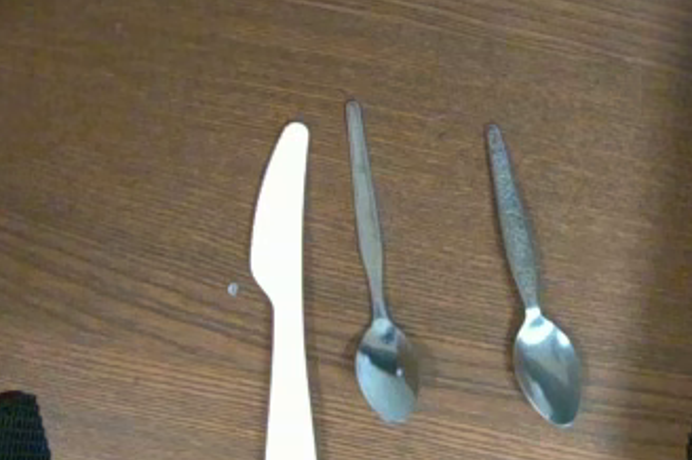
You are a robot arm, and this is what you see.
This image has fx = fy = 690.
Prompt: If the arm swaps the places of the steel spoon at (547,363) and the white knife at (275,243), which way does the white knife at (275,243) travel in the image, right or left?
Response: right

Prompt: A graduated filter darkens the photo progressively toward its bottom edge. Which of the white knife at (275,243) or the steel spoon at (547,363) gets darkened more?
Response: the steel spoon

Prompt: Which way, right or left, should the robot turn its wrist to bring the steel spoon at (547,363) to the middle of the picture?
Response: right

